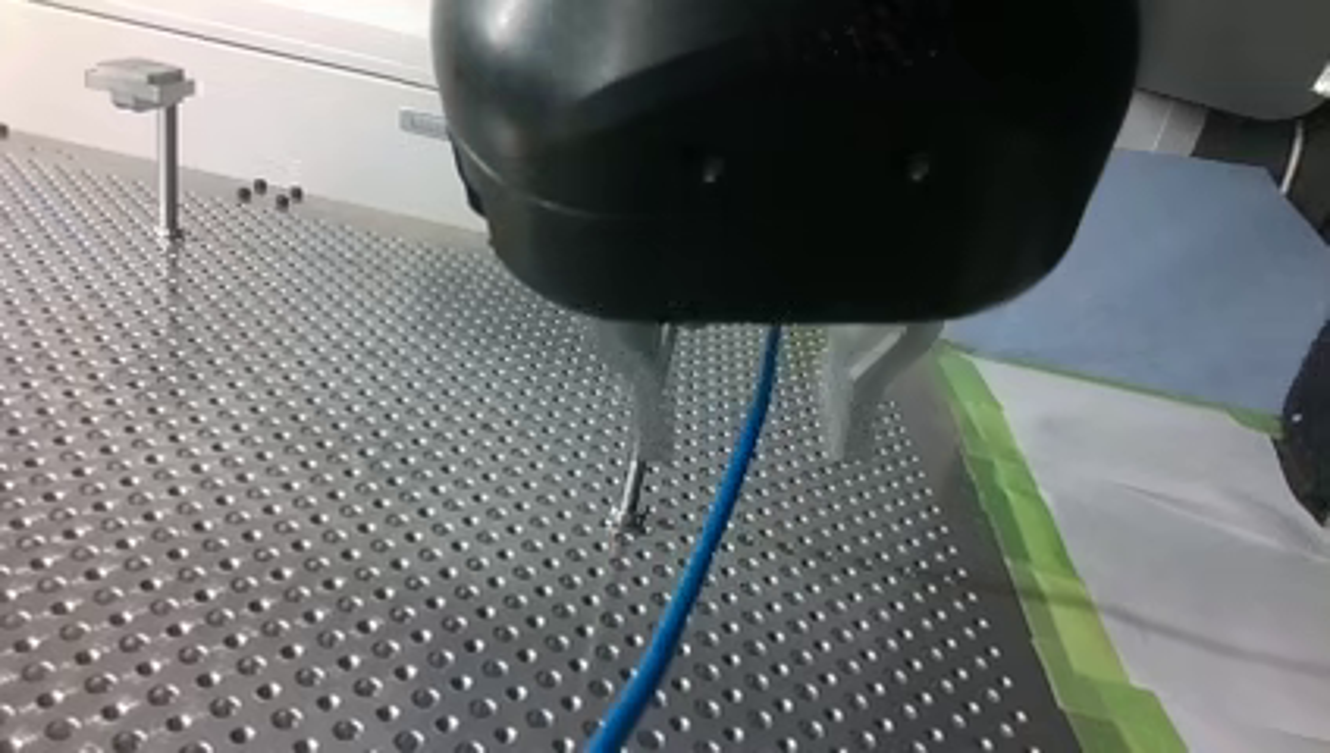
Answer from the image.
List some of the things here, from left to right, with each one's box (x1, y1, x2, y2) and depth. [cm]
- metal post: [157, 107, 182, 242]; 62.0 cm
- metal post: [612, 442, 646, 533]; 45.4 cm
- green tape: [938, 348, 1186, 753]; 40.7 cm
- green tape: [944, 342, 1283, 439]; 83.5 cm
- blue mat: [947, 151, 1330, 414]; 102.0 cm
- white paper sheet: [976, 361, 1330, 753]; 59.3 cm

